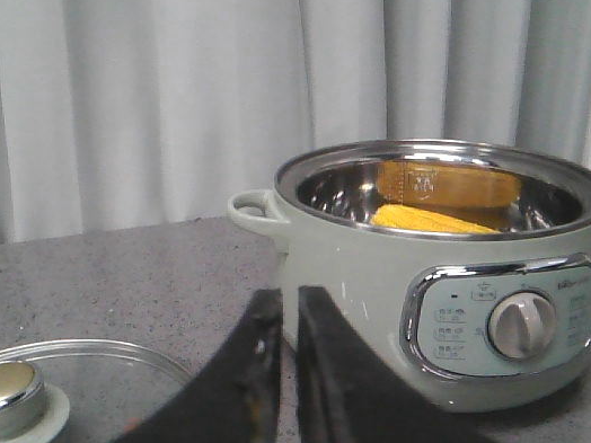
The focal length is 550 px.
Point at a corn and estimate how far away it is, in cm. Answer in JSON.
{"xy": [393, 215], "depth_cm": 48.4}
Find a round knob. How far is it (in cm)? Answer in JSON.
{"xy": [523, 322], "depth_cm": 31.4}
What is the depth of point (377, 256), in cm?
33.1
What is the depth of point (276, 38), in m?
0.658
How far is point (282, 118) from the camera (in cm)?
69.3
